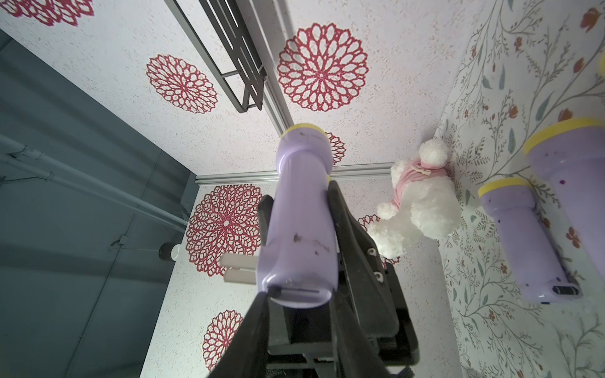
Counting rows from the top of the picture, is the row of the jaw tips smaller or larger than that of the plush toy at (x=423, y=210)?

larger

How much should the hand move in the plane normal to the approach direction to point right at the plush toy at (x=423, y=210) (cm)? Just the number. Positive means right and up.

[20.5, -10.6]

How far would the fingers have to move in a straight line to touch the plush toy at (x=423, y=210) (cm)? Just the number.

33.3

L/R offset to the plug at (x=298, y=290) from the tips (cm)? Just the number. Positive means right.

-0.1

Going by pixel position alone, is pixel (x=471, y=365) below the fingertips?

yes

